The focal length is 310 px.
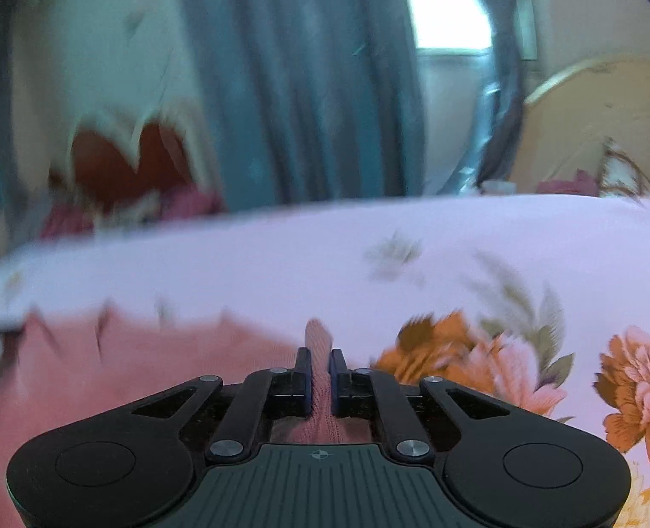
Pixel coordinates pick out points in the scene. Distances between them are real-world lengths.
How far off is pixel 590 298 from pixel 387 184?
96.1 centimetres

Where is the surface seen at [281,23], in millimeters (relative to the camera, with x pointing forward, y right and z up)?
(867, -145, 844)

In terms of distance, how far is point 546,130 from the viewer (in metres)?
0.86

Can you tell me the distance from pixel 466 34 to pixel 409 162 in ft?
1.83

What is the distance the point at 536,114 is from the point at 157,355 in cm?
124.2

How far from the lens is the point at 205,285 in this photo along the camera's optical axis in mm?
304

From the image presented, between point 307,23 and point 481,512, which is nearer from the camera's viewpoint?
point 481,512

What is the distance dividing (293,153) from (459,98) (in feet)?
2.16

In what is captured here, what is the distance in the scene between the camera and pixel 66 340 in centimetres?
25.9

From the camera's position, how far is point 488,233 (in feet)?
0.94

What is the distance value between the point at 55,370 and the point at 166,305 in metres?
0.15

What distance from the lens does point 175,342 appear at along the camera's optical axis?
0.781ft

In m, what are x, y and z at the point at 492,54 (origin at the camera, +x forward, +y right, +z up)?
(0.768, 0.552, 0.697)

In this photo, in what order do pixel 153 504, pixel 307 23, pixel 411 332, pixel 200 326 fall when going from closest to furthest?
1. pixel 153 504
2. pixel 411 332
3. pixel 200 326
4. pixel 307 23

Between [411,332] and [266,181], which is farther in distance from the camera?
[266,181]

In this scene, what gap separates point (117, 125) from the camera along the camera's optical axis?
1265mm

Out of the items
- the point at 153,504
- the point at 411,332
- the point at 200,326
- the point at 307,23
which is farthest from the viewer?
the point at 307,23

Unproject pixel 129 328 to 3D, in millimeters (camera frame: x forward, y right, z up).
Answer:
(264, -191, -61)

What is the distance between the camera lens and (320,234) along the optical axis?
0.34 m

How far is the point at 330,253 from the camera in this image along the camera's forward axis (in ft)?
1.00

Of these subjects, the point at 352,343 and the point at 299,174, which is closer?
the point at 352,343

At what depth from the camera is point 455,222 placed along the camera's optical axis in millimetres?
309

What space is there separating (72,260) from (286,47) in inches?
37.20
